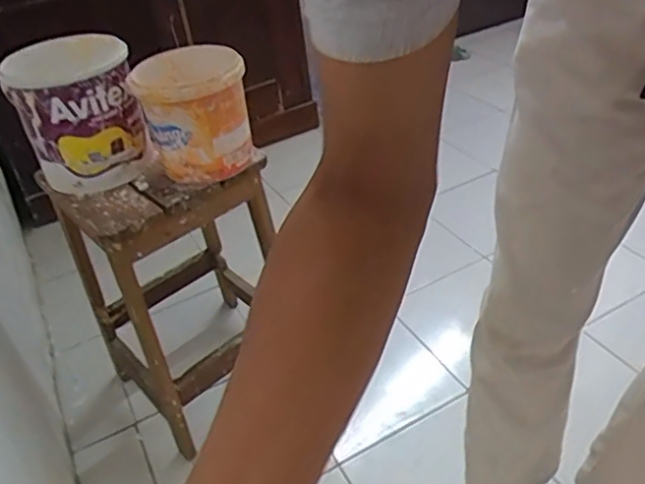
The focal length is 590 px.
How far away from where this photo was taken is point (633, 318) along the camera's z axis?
1309mm

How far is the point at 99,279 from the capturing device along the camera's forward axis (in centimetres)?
110.0

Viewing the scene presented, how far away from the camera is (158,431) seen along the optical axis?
3.718 feet

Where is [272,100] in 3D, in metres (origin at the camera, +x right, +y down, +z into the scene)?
(-0.159, -0.452, 1.891)

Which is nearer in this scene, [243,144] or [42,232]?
[243,144]

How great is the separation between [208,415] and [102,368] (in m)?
0.350

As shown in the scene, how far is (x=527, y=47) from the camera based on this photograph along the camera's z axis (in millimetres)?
568

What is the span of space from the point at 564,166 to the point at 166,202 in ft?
1.771

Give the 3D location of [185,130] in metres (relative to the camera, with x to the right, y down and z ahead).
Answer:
(-0.194, -0.158, 0.836)

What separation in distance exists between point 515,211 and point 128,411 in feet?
2.945

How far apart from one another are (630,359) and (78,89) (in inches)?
48.08

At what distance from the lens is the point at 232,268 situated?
4.285ft

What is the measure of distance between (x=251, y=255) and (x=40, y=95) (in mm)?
617

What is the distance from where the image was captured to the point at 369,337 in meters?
0.337

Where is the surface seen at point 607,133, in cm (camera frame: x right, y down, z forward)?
(25.6, -9.8, 53.0)

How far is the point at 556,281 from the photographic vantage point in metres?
0.606

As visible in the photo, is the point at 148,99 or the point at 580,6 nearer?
the point at 580,6

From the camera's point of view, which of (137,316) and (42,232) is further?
(42,232)

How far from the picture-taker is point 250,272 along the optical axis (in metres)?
1.337

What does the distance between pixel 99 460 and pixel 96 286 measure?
32.4cm

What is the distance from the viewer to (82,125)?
83.4cm

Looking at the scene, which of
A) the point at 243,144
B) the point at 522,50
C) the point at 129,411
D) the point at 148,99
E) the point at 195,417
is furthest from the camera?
the point at 129,411

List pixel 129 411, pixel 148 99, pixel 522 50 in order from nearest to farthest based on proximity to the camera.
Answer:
pixel 522 50 < pixel 148 99 < pixel 129 411
